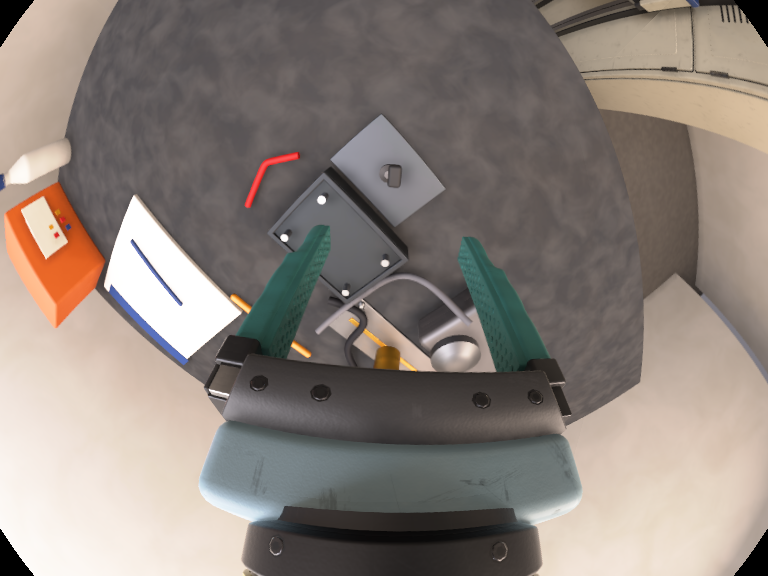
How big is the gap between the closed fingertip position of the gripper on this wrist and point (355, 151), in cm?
21.0

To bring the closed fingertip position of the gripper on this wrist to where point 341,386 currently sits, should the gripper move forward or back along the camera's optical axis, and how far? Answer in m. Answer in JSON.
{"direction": "back", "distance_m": 0.107}

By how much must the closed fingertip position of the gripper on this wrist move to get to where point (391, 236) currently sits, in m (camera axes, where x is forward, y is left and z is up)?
(0.193, -0.003, 0.040)

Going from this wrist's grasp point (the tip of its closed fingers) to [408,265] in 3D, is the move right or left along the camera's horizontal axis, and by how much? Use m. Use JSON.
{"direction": "right", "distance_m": 0.030}

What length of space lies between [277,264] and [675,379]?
7.249 feet

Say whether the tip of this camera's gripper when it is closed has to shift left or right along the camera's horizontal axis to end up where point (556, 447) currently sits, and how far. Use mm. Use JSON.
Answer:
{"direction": "right", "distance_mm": 31}

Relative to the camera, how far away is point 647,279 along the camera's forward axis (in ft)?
4.437

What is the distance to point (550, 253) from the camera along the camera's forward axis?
38.8cm

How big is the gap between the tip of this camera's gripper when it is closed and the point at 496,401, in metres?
0.124

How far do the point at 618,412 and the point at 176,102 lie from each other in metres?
2.324

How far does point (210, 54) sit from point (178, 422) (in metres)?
1.197

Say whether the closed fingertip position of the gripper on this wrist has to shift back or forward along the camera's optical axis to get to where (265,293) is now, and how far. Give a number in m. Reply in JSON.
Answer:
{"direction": "back", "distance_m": 0.065}

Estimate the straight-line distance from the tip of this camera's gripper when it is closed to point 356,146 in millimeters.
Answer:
211

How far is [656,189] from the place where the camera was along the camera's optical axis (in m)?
0.987

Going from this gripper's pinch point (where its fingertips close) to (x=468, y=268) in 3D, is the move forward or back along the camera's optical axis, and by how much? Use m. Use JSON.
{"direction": "back", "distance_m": 0.022}

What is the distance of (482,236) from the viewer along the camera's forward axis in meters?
0.380

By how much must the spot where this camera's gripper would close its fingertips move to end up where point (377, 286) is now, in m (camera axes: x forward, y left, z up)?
(0.256, 0.017, -0.026)

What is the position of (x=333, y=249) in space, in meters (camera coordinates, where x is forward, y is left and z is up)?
(0.363, 0.068, 0.052)

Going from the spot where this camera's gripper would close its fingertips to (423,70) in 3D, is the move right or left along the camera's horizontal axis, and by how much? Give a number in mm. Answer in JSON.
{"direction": "right", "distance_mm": 40}

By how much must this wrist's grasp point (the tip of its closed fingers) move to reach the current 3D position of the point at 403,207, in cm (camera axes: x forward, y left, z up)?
(18.9, -1.9, 8.0)
